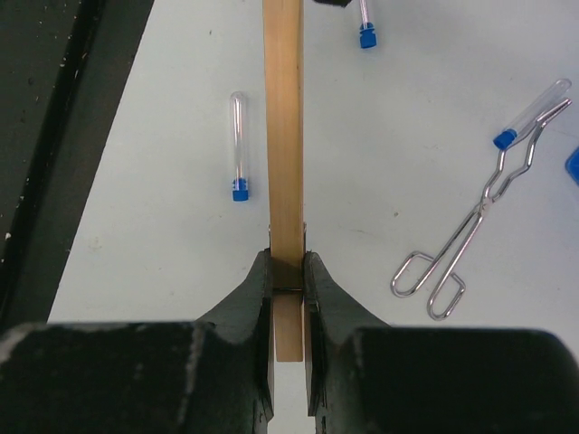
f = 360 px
The spot at (65, 136) sits 10.4 inches from the camera.
A straight line from the spot at (162, 193) to the spot at (265, 214) would be 3.4 inches long.
A straight line from the spot at (264, 325) to the spot at (210, 155) would be 8.8 inches long.
The depth of the spot at (264, 325) is 3.3 inches.
Between the spot at (482, 217) and the spot at (131, 83), the lens is nearest to the spot at (131, 83).
The Euclidean distance from the spot at (131, 83) to the spot at (482, 217) measures 13.0 inches.
